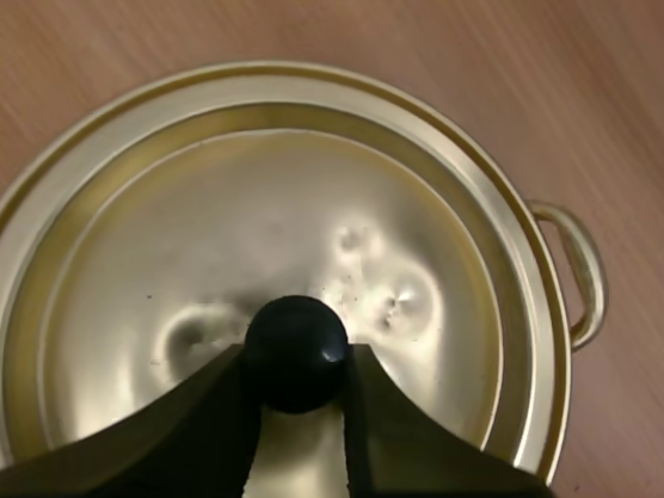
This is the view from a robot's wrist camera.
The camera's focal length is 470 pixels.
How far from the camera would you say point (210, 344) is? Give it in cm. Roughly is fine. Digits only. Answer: 14
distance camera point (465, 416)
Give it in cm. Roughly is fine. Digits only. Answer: 14
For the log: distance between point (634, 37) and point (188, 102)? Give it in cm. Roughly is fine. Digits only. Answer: 29
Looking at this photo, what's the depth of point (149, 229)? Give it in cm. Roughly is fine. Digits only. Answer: 13
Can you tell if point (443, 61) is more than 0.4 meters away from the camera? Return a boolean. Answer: False
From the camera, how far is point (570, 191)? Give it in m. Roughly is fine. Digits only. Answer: 0.25
